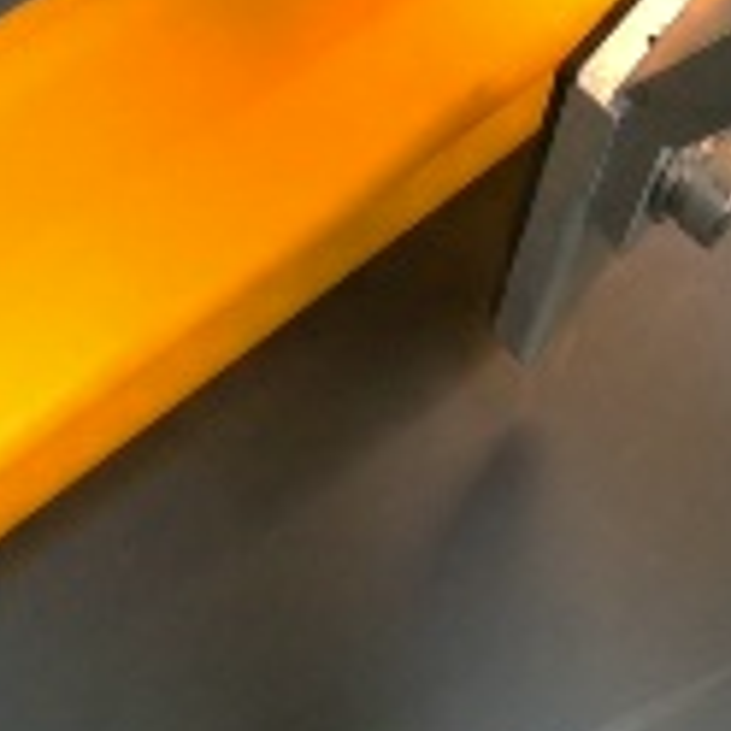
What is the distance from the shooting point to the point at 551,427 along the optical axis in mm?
153

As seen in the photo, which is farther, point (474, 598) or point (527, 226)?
point (474, 598)

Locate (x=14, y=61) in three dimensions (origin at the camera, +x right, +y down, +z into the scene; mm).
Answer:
(-46, -30, 114)

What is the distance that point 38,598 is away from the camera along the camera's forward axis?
0.453 ft

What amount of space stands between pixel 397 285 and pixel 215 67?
4.8 cm

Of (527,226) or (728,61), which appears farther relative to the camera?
(527,226)

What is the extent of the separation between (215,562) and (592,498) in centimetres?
5.8

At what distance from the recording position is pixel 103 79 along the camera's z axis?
0.388ft

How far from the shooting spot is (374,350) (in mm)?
157

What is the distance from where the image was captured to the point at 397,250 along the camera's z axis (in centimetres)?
16.4

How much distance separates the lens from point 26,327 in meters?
0.117

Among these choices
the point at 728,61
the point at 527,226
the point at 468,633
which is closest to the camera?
the point at 728,61

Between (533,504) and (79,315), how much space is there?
7.3 centimetres

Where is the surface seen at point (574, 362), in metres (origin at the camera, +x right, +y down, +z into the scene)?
(0.034, -0.001, 0.158)

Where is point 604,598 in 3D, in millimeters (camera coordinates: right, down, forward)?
(35, 25, 143)

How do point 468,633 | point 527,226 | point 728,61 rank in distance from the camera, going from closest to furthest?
1. point 728,61
2. point 527,226
3. point 468,633

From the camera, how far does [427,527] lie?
14.6cm

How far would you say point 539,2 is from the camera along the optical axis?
141 millimetres

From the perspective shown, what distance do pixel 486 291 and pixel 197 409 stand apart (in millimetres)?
52

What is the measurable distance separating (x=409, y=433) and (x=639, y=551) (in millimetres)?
36

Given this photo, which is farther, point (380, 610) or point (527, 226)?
point (380, 610)

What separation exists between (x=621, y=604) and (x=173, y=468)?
0.069 meters

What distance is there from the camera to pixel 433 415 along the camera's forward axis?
0.502 feet
